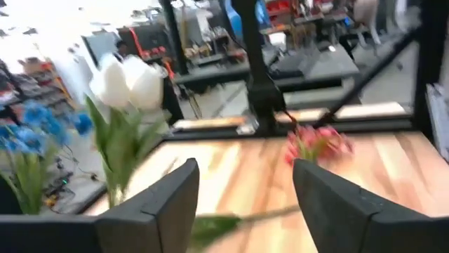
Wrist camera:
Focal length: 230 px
**Question:** Please give the horizontal and the vertical move that line up the jaws with the white flower at (109, 88).
**Answer:** left by 4.5 in, up by 0.8 in

**Question:** What's the camera depth reading for the white flower at (109, 88)?
**Answer:** about 7.9 in

